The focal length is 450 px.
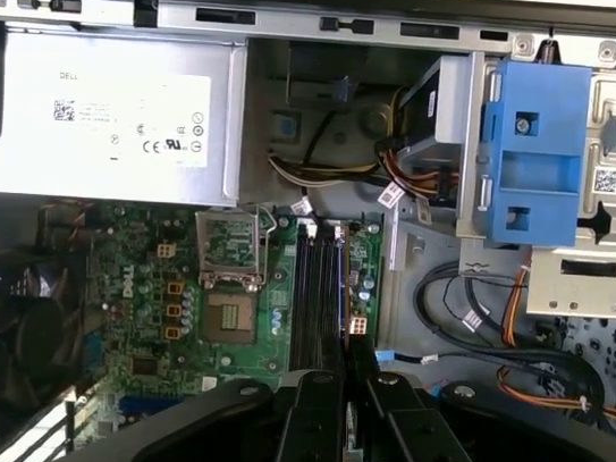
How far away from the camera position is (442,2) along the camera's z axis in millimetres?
192

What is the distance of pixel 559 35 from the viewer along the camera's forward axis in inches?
7.87

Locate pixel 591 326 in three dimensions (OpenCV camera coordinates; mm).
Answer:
(205, 69, 319)

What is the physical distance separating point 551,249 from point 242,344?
244mm

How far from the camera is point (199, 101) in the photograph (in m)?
0.213

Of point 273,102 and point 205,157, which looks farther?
point 273,102

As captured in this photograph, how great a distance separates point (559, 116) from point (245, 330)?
26.8 centimetres

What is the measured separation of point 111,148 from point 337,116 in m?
0.195

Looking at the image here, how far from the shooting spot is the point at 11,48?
8.34 inches

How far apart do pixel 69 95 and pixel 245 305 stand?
0.669 feet

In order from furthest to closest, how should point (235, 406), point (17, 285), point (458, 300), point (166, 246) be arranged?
point (458, 300) > point (166, 246) > point (17, 285) > point (235, 406)

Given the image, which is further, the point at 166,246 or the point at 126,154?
the point at 166,246

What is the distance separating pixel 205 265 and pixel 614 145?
10.89 inches

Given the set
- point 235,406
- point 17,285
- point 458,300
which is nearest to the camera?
point 235,406

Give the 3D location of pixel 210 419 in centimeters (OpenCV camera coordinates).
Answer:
(-2.2, 4.2, 9.9)

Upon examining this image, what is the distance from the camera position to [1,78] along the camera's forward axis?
0.213m

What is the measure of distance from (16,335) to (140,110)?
0.474 ft

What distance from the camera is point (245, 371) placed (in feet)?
1.212

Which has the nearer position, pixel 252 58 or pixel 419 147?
pixel 252 58

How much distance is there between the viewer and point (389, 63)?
9.54 inches

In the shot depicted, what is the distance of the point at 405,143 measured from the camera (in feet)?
0.936

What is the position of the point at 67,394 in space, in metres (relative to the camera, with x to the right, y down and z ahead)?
(-0.187, 0.127, 0.348)

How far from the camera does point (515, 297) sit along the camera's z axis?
1.023 ft
